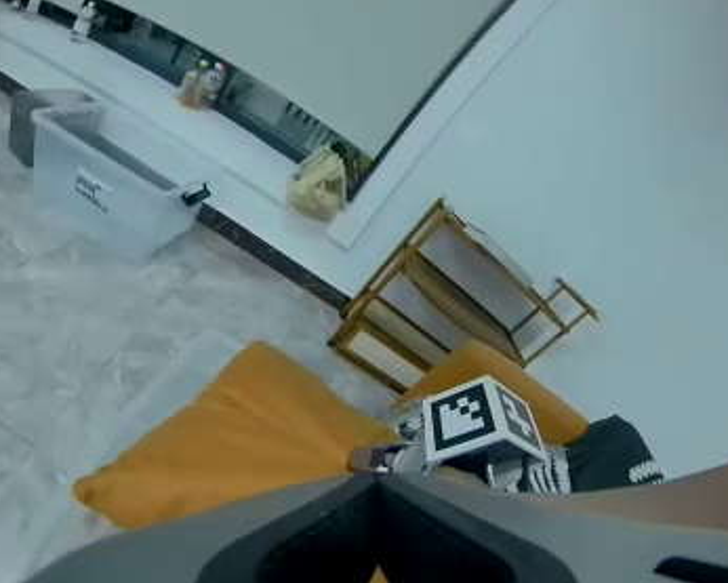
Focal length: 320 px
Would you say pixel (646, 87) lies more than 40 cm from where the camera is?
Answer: yep
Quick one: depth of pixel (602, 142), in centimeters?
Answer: 102.6 cm
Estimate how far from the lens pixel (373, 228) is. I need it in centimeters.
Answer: 129.4 cm
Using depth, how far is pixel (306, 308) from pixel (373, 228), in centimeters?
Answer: 44.1 cm
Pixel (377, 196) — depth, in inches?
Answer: 48.5 in
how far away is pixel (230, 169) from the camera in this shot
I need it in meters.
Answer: 1.184 m
